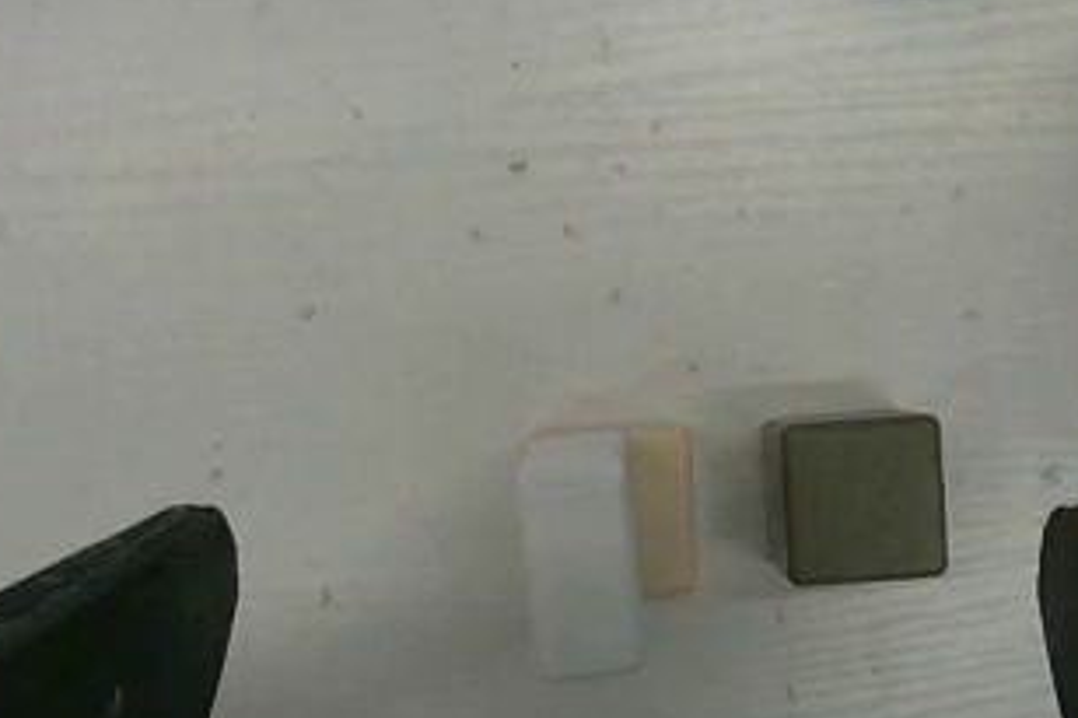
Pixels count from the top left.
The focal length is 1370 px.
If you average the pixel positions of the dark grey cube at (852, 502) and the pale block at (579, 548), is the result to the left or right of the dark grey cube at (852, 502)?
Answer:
left
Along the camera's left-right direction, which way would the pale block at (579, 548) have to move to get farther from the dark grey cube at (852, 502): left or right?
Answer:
left
